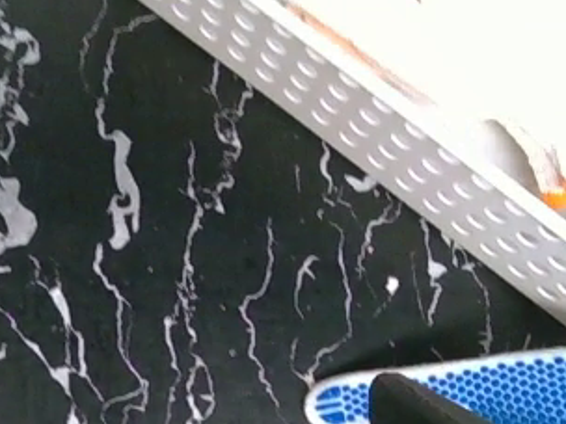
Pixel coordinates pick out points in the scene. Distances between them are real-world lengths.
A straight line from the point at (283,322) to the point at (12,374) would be 12.0 centimeters long.
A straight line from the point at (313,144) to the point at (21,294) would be 14.6 centimeters long.
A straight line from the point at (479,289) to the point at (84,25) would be 21.3 centimeters long.
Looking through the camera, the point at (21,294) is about 30.2 centimeters away.
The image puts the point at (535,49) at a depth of 32.4 centimeters.
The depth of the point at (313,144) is 34.0 centimeters.
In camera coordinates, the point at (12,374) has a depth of 29.5 centimeters.
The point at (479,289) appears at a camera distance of 34.1 centimeters.
